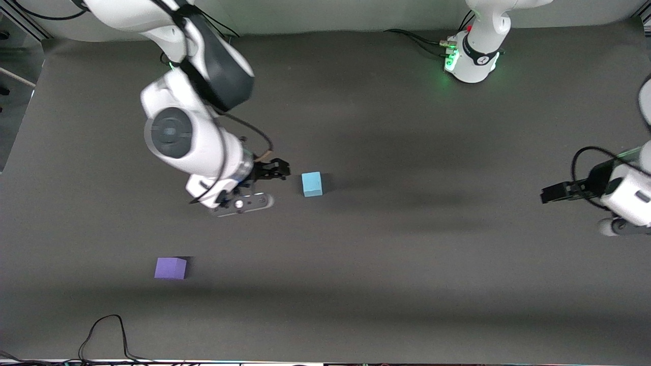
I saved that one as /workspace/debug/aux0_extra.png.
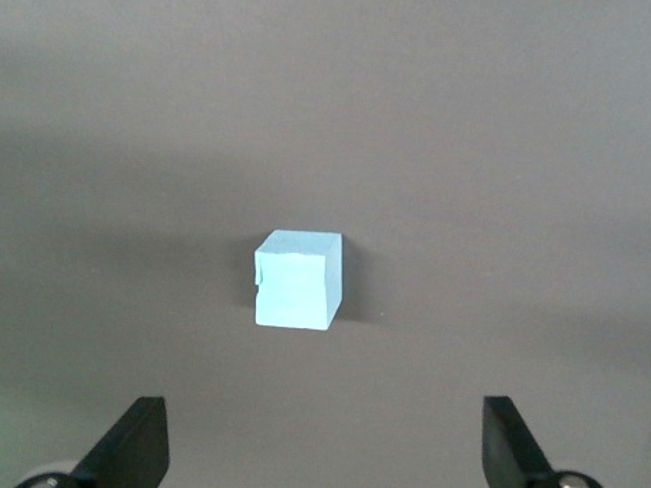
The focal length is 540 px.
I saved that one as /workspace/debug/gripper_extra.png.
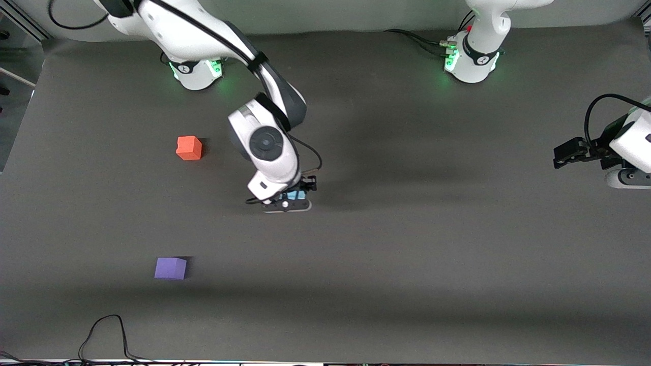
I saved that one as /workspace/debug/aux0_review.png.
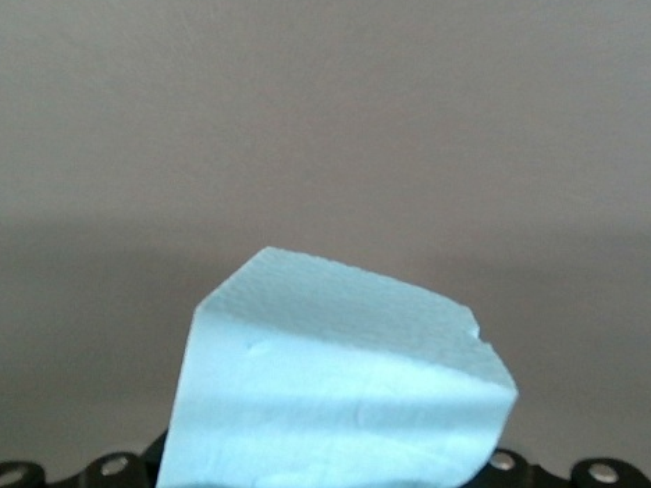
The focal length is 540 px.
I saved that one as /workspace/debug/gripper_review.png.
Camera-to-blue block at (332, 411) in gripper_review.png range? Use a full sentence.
The blue block at (332, 411) in gripper_review.png sits 9.7 cm from the camera.
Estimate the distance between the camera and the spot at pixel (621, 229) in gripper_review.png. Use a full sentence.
From where the picture was taken, the spot at pixel (621, 229) in gripper_review.png is about 27.8 cm away.
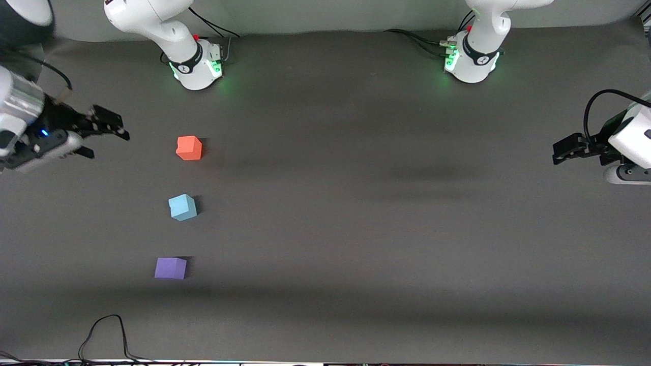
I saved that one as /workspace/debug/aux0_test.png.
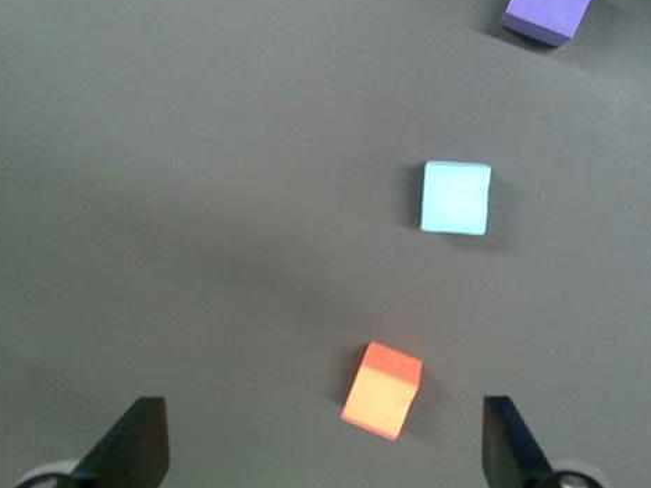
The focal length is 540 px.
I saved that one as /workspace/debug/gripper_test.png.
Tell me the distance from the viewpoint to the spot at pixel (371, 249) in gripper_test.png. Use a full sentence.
The spot at pixel (371, 249) in gripper_test.png is at a depth of 57.9 cm.
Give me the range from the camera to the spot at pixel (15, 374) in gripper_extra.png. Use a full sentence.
The distance between the lens and the spot at pixel (15, 374) in gripper_extra.png is 57.0 cm.
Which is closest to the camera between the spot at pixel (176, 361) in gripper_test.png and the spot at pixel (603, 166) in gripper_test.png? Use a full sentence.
In the comparison between the spot at pixel (176, 361) in gripper_test.png and the spot at pixel (603, 166) in gripper_test.png, the closer to the camera is the spot at pixel (603, 166) in gripper_test.png.
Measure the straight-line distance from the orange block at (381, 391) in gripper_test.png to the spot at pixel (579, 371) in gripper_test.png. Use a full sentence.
The Euclidean distance from the orange block at (381, 391) in gripper_test.png to the spot at pixel (579, 371) in gripper_test.png measures 20.9 cm.
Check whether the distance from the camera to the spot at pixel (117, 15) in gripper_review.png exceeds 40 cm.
no
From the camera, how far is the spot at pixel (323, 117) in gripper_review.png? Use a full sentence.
In camera coordinates, the spot at pixel (323, 117) in gripper_review.png has a depth of 27.5 cm.
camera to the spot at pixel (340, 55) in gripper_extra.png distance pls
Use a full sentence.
The distance from the camera to the spot at pixel (340, 55) in gripper_extra.png is 40.8 cm.
